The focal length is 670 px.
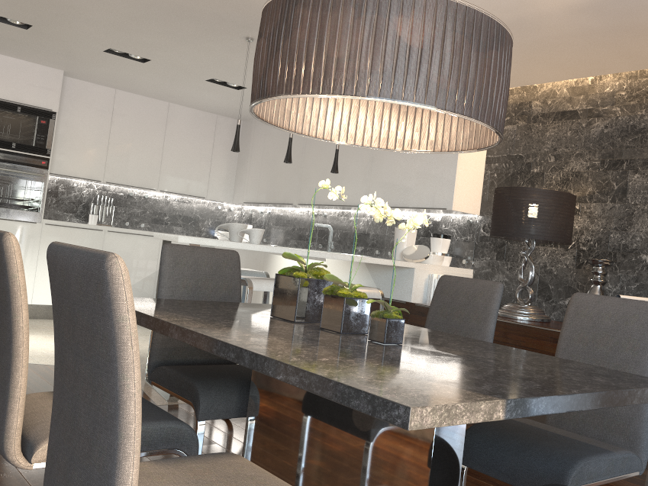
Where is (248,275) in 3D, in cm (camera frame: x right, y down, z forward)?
(-56, 24, 507)

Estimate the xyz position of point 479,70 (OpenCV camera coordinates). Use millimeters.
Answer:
(428, -474, 1807)

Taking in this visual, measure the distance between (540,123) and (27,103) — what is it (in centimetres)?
485

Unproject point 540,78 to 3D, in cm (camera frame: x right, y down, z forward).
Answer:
(163, -125, 494)

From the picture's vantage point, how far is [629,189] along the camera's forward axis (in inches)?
181

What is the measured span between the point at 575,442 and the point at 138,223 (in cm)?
672

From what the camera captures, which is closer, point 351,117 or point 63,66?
point 351,117

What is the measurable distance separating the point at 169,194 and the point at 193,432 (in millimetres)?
6460

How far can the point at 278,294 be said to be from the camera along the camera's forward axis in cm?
233

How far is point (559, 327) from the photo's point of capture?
171 inches

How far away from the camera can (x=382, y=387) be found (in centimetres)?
129

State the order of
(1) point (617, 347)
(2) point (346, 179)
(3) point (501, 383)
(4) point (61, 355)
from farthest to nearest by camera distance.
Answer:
1. (2) point (346, 179)
2. (1) point (617, 347)
3. (3) point (501, 383)
4. (4) point (61, 355)

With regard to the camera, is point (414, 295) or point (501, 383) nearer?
point (501, 383)

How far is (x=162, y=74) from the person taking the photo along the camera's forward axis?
650cm

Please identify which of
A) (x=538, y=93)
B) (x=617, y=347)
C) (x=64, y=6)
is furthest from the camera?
(x=538, y=93)

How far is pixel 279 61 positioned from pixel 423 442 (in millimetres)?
1092

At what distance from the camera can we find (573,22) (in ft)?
12.4

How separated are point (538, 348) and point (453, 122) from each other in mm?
2779

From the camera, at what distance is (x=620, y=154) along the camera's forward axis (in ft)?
15.4

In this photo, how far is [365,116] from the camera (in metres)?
1.99

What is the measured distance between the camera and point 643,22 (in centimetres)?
363

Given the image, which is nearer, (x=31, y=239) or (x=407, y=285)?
(x=407, y=285)

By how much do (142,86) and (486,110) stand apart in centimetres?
596
